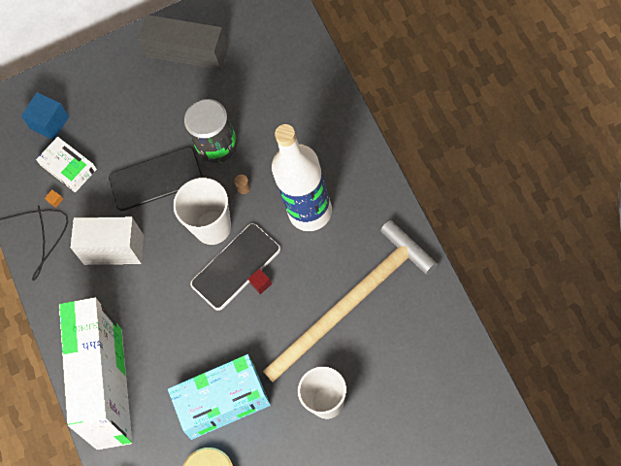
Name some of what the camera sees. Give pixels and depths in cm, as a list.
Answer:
- bottle (300, 182): 212.2 cm
- cylinder (242, 183): 231.6 cm

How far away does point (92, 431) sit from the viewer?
2099mm

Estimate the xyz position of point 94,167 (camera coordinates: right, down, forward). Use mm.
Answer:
(-385, -117, 2387)

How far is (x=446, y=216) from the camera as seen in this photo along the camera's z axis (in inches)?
118.65

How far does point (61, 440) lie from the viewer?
293.2 cm

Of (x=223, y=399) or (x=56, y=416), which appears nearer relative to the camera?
(x=223, y=399)

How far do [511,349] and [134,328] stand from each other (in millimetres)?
954

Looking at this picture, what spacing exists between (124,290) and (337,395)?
41.7 centimetres

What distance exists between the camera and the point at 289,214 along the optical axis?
7.423 feet

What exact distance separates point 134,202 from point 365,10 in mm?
1106

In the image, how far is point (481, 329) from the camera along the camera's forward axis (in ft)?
7.20

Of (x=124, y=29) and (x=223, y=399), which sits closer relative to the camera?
(x=223, y=399)

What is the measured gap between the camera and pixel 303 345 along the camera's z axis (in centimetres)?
219.7

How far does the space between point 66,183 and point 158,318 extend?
1.007ft

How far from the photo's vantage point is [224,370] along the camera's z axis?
7.083 feet

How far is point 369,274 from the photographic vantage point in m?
2.23

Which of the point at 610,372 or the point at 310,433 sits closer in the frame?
the point at 310,433

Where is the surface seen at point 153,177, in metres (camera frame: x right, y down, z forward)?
(-0.277, -0.099, 2.368)
